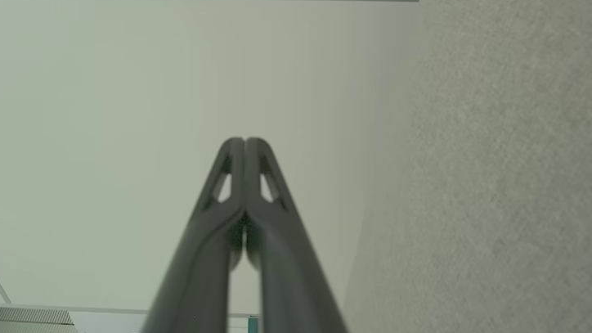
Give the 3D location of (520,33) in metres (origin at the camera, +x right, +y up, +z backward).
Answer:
(0.114, 0.068, -0.209)

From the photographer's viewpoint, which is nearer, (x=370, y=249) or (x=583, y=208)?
(x=583, y=208)

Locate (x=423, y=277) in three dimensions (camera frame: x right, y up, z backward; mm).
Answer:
(97, -84, -328)

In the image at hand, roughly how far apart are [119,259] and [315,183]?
0.58m

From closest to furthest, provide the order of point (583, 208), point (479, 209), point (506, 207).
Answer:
point (583, 208)
point (506, 207)
point (479, 209)

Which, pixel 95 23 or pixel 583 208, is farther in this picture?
pixel 95 23

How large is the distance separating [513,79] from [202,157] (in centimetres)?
69.4

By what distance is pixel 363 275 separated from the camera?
531mm

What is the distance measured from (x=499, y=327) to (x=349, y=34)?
1.762ft

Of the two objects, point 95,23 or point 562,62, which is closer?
point 562,62

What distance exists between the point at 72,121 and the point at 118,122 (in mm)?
95

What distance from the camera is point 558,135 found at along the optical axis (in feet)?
0.61

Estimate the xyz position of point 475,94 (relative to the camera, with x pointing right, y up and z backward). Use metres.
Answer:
(0.107, 0.044, -0.251)

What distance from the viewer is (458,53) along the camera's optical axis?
274mm

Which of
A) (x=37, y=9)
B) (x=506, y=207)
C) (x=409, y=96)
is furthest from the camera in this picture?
(x=37, y=9)

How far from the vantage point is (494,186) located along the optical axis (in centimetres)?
23.4

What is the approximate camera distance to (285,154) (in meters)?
0.83

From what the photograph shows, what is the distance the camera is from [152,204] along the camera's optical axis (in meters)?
0.93

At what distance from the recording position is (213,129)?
0.79 m

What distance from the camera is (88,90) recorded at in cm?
71.1

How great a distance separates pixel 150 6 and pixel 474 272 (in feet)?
1.94

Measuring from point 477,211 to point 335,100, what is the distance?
53.2 cm

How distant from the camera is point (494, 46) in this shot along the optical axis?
23.2cm
